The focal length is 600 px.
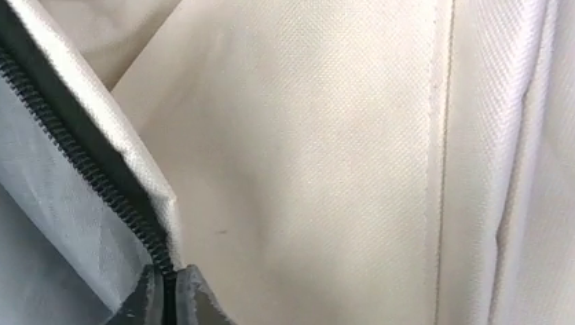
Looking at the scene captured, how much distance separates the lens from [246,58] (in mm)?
189

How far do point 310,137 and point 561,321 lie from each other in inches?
3.25

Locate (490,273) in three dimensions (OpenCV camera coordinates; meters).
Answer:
(0.052, 0.029, 0.164)

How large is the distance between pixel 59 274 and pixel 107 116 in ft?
0.244

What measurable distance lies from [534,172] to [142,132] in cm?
11.2

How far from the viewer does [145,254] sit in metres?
0.148

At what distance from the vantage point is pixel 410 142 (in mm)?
173

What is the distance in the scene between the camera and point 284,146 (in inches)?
7.31

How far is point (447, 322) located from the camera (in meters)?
0.170

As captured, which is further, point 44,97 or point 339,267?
point 339,267

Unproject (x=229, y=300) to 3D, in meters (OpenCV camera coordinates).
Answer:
(-0.019, 0.044, 0.187)

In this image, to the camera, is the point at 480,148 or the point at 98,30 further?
the point at 98,30

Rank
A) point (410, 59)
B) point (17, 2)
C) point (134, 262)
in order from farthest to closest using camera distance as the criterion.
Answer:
1. point (410, 59)
2. point (134, 262)
3. point (17, 2)

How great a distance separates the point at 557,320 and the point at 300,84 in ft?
0.309

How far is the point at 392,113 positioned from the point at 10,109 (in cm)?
10.7

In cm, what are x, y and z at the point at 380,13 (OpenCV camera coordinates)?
(2.5, -4.1, 17.7)

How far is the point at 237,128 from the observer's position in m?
0.189

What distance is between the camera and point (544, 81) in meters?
0.162

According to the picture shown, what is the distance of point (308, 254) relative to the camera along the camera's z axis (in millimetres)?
184

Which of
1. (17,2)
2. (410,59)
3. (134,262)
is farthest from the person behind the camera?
(410,59)

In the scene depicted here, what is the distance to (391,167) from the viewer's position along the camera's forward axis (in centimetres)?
17.6

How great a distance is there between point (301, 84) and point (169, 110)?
4.3cm
